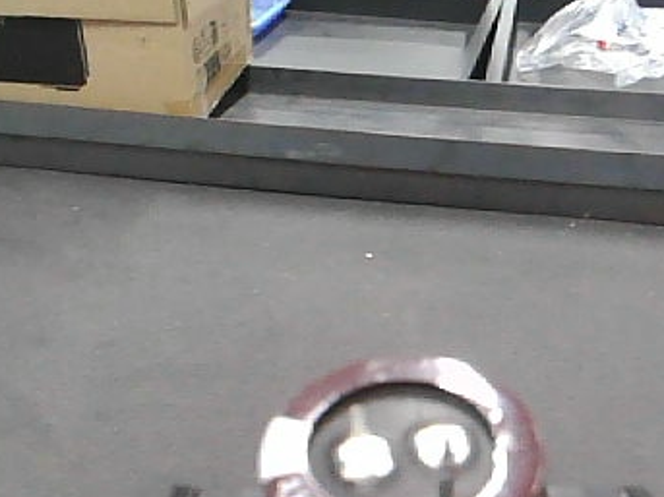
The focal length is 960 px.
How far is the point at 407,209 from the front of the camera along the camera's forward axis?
982 mm

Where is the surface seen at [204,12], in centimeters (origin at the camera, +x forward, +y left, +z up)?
(106.2, 13.6, 25.4)

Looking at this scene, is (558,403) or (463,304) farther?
(463,304)

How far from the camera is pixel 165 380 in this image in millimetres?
737

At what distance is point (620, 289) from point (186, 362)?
387mm

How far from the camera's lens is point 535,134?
1.16 metres

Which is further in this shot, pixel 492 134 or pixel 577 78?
pixel 577 78

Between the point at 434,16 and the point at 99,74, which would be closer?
the point at 99,74

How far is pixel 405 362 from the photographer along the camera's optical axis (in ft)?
0.39

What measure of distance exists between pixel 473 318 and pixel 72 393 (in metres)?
0.33

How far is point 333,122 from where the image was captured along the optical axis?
1201 millimetres

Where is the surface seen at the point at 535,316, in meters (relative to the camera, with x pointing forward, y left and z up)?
(0.804, -0.174, -0.058)

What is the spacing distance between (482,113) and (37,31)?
54.8 centimetres

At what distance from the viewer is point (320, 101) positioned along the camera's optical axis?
128.1 cm

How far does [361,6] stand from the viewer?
1.94 metres

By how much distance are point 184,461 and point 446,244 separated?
0.37 meters

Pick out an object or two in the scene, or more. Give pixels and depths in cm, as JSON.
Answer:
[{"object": "grey tabletop", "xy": [20, 366], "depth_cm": 75.5}]

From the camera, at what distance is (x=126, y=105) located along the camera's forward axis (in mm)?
1003
